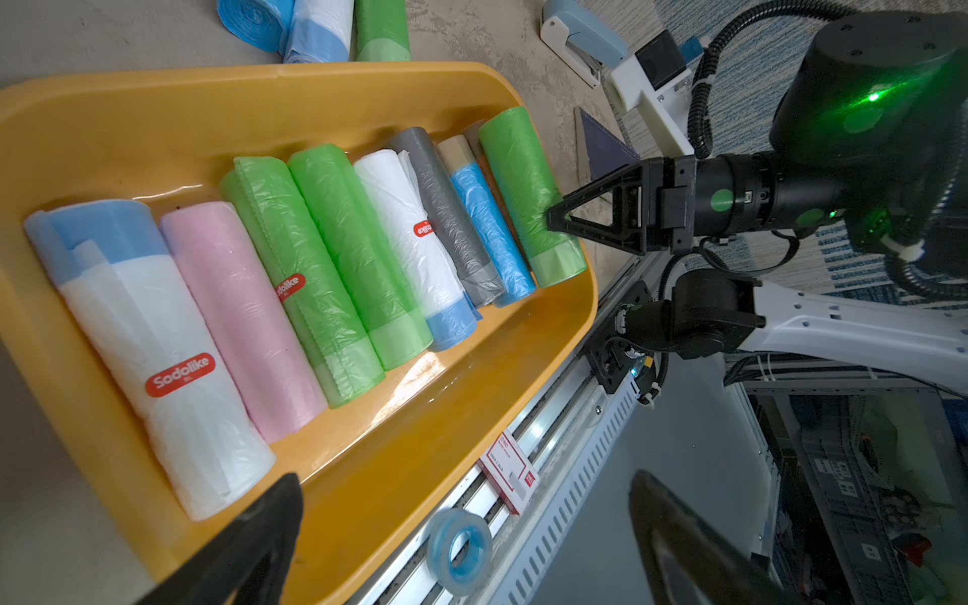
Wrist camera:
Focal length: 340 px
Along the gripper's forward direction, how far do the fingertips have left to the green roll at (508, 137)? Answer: Approx. 249 millimeters.
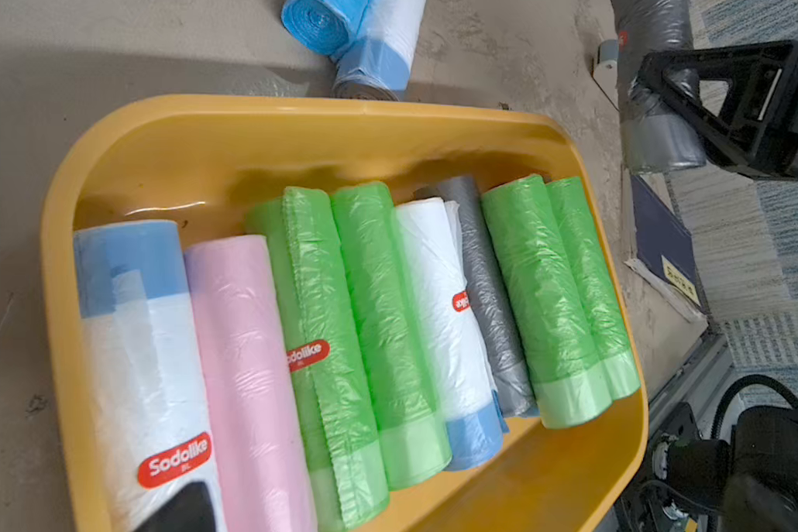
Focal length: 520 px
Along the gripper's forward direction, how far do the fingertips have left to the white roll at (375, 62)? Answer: Approx. 260 millimeters.
